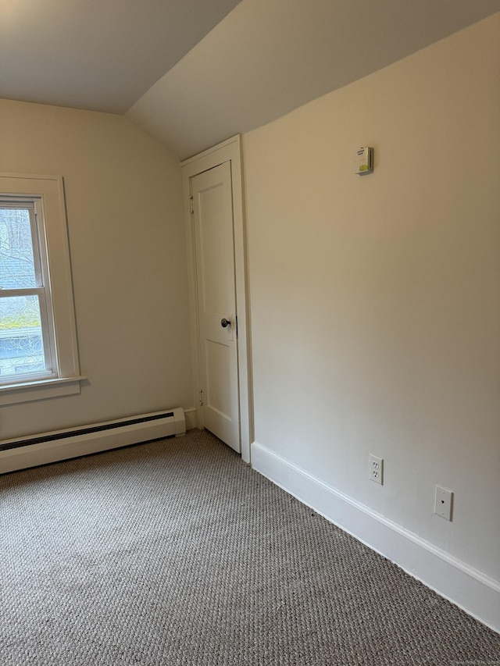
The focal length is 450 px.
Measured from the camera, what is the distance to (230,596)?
179 cm

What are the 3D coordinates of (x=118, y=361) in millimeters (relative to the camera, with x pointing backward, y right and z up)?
(-3258, -943, -202)

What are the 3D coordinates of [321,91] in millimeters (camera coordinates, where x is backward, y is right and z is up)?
(-2055, 323, 1091)

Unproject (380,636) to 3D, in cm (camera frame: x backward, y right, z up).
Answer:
(-158, 45, -105)

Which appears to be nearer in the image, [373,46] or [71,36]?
[373,46]

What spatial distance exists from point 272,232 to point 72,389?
1740mm

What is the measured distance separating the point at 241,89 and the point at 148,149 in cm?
113

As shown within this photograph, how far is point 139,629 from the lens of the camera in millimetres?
1641

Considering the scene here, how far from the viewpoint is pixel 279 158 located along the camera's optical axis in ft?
7.87

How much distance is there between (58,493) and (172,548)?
918mm

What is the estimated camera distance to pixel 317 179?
2168 millimetres

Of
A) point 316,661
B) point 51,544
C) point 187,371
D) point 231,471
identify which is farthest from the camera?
point 187,371

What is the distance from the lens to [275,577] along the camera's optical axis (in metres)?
1.89

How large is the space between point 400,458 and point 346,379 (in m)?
0.42

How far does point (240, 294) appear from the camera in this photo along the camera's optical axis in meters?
2.83

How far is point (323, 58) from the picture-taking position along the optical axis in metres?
1.86

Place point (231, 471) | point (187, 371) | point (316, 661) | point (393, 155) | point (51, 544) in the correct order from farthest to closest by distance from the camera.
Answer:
point (187, 371), point (231, 471), point (51, 544), point (393, 155), point (316, 661)

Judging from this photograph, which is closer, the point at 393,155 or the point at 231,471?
the point at 393,155

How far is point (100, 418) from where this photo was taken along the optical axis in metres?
3.24

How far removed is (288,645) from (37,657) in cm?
85

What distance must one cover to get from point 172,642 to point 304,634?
0.46 metres

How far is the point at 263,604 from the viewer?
1737mm

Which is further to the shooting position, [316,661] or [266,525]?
[266,525]
